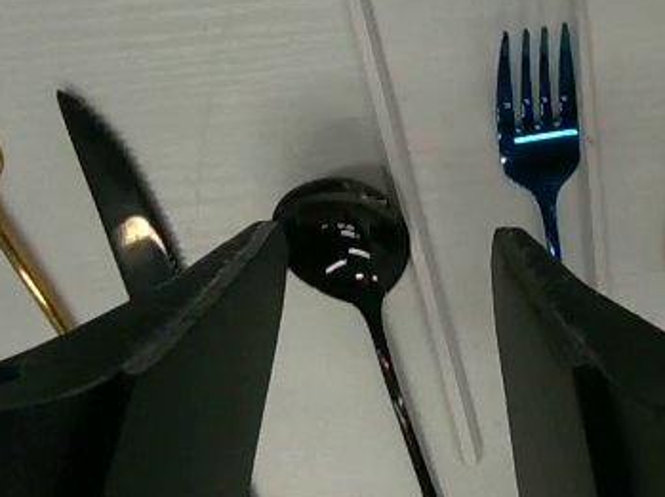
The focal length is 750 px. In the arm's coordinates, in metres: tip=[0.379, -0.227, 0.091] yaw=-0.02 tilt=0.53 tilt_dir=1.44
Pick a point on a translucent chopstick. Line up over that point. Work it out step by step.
Translucent chopstick: at (376, 86)
Where the gripper would land: (381, 127)
Offset right in the image ≈ -0.001 m
Offset up in the image ≈ 0.012 m
Image right, in the arm's axes = (cos(yaw), sin(yaw)) = (cos(-0.02), sin(-0.02)) = (1.000, -0.020)
Image up, in the arm's axes = (-sin(yaw), cos(yaw)) = (0.020, 1.000)
Move = offset right × image right + offset up × image up = -0.001 × (1.000, -0.020) + 0.012 × (0.020, 1.000) = (-0.001, 0.012) m
Target = tip + move = (0.379, -0.227) + (-0.001, 0.012) = (0.378, -0.215) m
Length of the move = √((-0.001)² + 0.012²) = 0.012 m
Lined up before moving (within 0.02 m)? 0.012 < 0.02, so yes
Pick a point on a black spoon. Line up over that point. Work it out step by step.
Black spoon: at (347, 229)
Where the gripper would land: (381, 127)
Offset right in the image ≈ -0.010 m
Offset up in the image ≈ -0.022 m
Image right, in the arm's axes = (cos(yaw), sin(yaw)) = (cos(-0.02), sin(-0.02)) = (1.000, -0.020)
Image up, in the arm's axes = (-sin(yaw), cos(yaw)) = (0.020, 1.000)
Move = offset right × image right + offset up × image up = -0.010 × (1.000, -0.020) + (-0.022) × (0.020, 1.000) = (-0.010, -0.022) m
Target = tip + move = (0.379, -0.227) + (-0.010, -0.022) = (0.369, -0.249) m
Length of the move = √((-0.010)² + (-0.022)²) = 0.024 m
Lined up before moving (within 0.02 m)? 0.024 ≥ 0.02, so no
